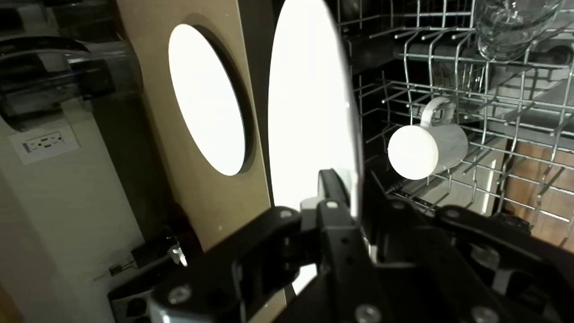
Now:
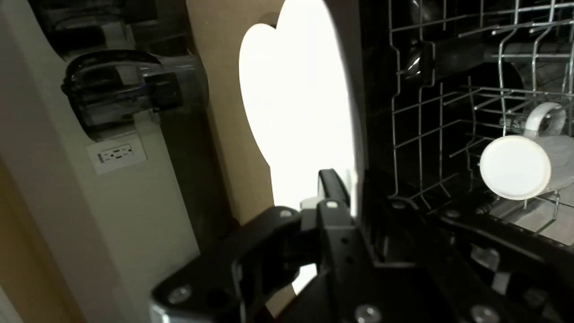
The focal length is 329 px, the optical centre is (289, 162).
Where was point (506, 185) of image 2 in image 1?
[407, 167]
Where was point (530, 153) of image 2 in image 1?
[423, 140]
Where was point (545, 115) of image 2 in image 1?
[435, 109]
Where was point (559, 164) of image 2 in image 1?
[447, 149]
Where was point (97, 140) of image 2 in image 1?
[21, 130]
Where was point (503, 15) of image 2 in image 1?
[408, 18]
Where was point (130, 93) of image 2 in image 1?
[57, 81]
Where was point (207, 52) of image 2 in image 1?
[139, 39]
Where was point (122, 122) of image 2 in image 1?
[49, 110]
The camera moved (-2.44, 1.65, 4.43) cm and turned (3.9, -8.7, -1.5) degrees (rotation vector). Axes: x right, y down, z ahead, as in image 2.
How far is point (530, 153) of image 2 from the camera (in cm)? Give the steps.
In image 1: (423, 140)
Lens distortion: small
Corrected for the turn = (423, 140) rotated by (-3.9, 8.7, 1.5) degrees = (486, 166)
Parallax in x = 486 − 530 = -44 px
Pixels from centre = 486 − 289 = 197 px
Depth = (focal length × move right − pixels from centre × move ahead) ÷ parallax = (329 × (-2.44) − 197 × 4.43) ÷ (-44) = (-802.76 − 872.71) ÷ (-44) = -1675.47 ÷ (-44) = 38.1 cm
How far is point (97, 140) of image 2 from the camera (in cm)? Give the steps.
In image 1: (21, 130)
Lens distortion: small
Corrected for the turn = (21, 130) rotated by (-3.9, 8.7, 1.5) degrees = (97, 149)
Parallax in y = 149 − 140 = 9 px, too small to triangulate
Depth by eye ≈ 67.3 cm
